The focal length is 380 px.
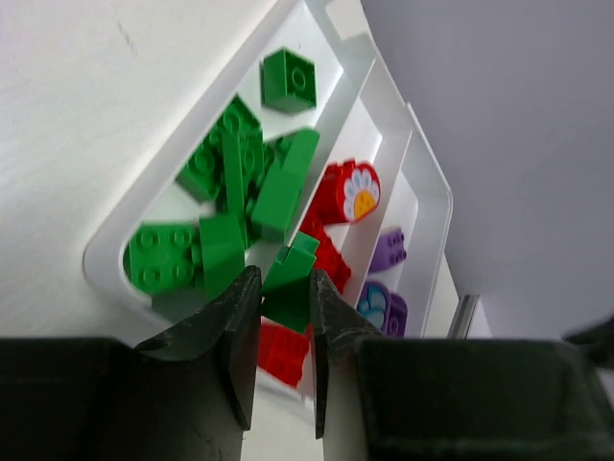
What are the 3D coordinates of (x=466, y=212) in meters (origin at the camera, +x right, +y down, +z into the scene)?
(0.231, -0.030, 0.519)

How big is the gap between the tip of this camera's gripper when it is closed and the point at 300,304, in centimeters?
1.5

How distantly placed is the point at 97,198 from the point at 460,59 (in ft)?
1.320

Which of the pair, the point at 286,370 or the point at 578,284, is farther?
the point at 578,284

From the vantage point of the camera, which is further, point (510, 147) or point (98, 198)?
point (510, 147)

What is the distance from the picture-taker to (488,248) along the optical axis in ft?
1.763

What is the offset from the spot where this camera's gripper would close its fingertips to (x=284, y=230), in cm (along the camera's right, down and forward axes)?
(-0.3, -1.9, 4.3)

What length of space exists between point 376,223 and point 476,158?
24.2 cm

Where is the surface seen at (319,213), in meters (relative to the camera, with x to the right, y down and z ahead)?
(0.014, -0.014, 0.267)

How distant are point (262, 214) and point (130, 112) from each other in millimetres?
82

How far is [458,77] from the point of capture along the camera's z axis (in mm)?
424

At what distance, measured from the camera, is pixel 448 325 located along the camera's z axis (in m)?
0.499

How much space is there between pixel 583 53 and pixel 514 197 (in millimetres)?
171

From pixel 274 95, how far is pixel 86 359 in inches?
9.11

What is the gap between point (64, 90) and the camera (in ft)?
0.535

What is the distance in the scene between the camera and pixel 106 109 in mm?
177

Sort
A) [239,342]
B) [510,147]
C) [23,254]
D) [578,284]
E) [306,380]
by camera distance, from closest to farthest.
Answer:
[239,342] → [23,254] → [306,380] → [510,147] → [578,284]

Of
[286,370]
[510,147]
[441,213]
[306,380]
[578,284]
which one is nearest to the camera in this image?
[286,370]

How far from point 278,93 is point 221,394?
0.670ft

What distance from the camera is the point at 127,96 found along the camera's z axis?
18.4 centimetres

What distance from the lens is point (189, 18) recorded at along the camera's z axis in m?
0.215

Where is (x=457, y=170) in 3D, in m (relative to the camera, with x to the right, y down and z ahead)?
(0.205, -0.083, 0.488)

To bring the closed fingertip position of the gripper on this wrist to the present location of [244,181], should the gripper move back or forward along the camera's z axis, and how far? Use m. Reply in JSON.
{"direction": "forward", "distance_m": 0.053}

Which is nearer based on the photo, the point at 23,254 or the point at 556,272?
the point at 23,254

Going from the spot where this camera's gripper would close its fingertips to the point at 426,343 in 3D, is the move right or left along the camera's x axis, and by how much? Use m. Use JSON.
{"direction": "right", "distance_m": 0.017}

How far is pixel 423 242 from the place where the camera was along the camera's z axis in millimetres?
398

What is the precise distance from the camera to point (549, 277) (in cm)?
52.1
